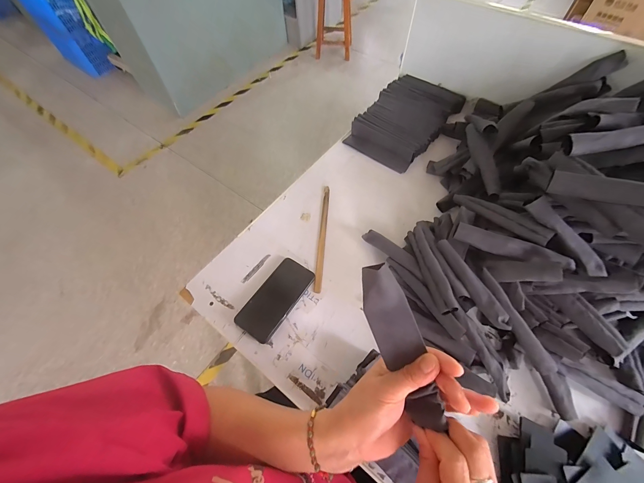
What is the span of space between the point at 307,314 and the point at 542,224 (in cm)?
44.5

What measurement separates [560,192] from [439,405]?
0.396 meters

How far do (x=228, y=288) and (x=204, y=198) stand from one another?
1.327 meters

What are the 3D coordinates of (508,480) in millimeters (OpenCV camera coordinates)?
(265, 340, 394)

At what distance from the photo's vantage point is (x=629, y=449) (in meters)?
0.409

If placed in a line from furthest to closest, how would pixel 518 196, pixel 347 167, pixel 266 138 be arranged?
pixel 266 138 → pixel 347 167 → pixel 518 196

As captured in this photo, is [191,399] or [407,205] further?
[407,205]

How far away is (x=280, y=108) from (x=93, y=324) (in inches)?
70.26

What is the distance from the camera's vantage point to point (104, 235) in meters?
1.601

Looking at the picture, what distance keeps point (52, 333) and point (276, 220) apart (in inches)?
61.45

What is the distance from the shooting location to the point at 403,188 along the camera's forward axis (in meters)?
0.686

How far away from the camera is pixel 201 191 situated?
1746mm

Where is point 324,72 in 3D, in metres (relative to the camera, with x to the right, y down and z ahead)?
(0.019, -1.374, 2.246)

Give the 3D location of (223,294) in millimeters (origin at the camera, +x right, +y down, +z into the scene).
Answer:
(-200, 108, 560)

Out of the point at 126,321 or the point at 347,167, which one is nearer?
the point at 347,167

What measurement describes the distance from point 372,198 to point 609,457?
575 millimetres

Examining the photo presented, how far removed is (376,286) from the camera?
0.276m

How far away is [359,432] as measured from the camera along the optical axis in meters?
0.263

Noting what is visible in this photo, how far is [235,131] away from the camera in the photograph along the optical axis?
1990 mm

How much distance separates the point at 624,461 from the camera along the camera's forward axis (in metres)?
0.390

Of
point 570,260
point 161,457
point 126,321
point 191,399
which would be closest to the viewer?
point 161,457

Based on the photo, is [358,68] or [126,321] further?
[358,68]

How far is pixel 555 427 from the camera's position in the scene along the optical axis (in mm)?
431
